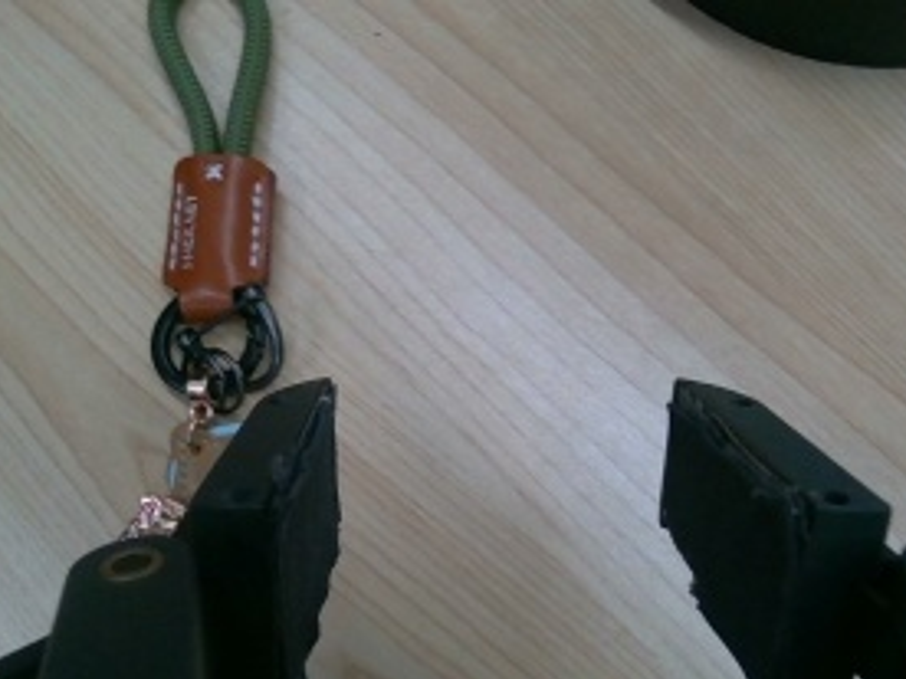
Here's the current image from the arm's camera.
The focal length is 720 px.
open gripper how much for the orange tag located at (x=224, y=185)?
2.3 cm
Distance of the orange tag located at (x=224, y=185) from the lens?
16.8 cm
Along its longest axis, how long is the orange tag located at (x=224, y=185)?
4.0 cm
